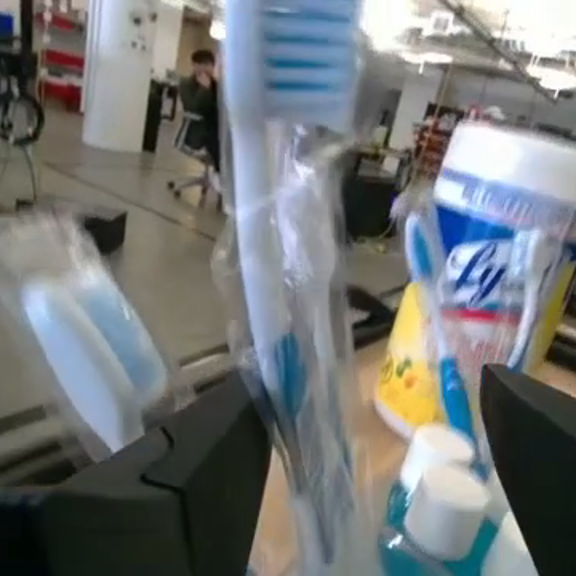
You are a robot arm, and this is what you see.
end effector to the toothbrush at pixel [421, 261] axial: 12.5 centimetres
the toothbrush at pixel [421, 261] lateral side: right
